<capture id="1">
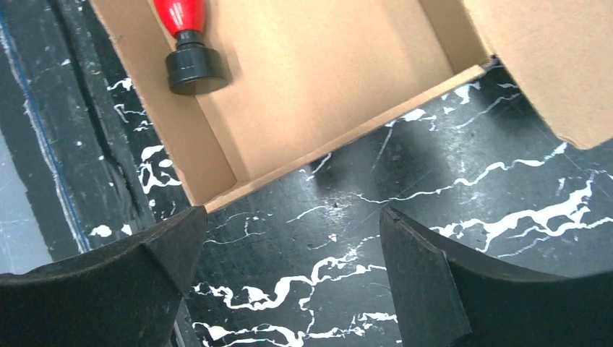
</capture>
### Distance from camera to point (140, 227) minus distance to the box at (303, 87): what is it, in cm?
It's 7.6 cm deeper.

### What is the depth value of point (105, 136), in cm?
29.8 cm.

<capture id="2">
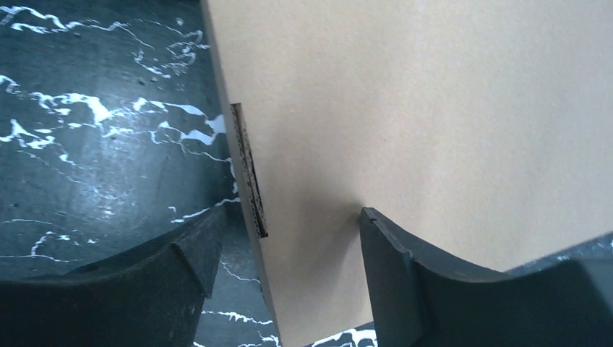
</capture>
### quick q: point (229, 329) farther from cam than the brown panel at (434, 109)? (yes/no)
Yes

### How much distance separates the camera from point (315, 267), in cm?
Point (315, 267) sits about 15.6 cm away.

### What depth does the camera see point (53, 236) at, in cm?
The camera is 17.1 cm from point (53, 236).

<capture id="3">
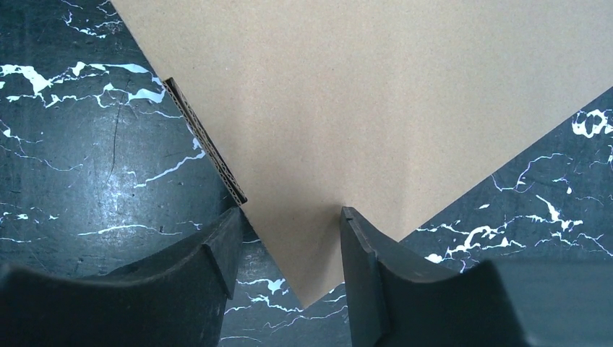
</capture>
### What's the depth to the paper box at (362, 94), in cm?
The camera is 14.7 cm from the paper box at (362, 94).

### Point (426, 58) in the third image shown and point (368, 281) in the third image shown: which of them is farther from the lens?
point (426, 58) in the third image shown

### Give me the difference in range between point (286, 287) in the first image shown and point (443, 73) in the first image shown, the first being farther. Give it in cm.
Looks like 6.2 cm.

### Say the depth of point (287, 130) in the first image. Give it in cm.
The depth is 23.8 cm.

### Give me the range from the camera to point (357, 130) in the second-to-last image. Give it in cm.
Approximately 14.8 cm.

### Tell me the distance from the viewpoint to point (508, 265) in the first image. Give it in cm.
That's 7.8 cm.

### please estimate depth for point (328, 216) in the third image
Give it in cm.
It's 15.2 cm away.

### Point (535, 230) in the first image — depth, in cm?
About 20.1 cm.

